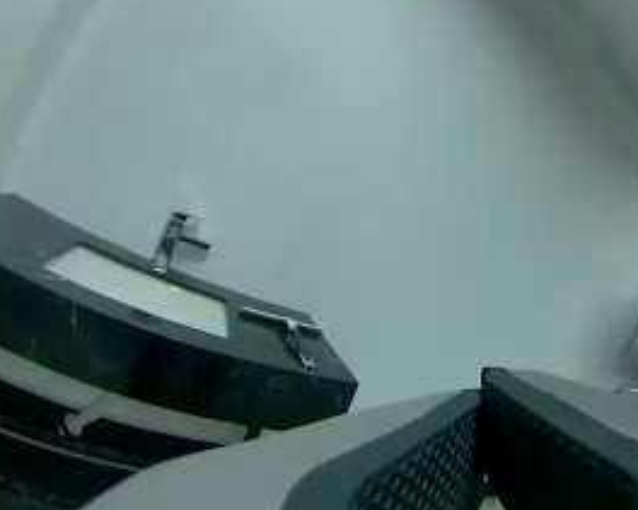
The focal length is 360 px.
(1) Is the point at <363, 247> at a shallower depth than the squeegee seen at <276, 325>?
Solution: No
(2) Compare the depth of the point at <537, 419> and the point at <547, 252>; which is closer to the camera?
Solution: The point at <537, 419>
(3) Straight-line distance, the point at <206, 85> to the squeegee seen at <276, 325>, in meters? A rough figure will do.
Solution: About 0.7 m
(4) How far away from the viewer does the point at <250, 271> sit, in meters? A rough figure will do.
Solution: About 1.3 m
(5) Can you measure the point at <537, 419> to the point at <547, 252>, in meters? A rough figure will do.
Solution: About 1.9 m
(6) In three-dimensional space, how far apart are the point at <242, 199> and the point at <250, 271>, in meters? A rough figure will do.
Solution: About 0.2 m
(7) I want to know how far the point at <564, 255> is from the camera. In meters, please. A rough figure will do.
Solution: About 1.6 m
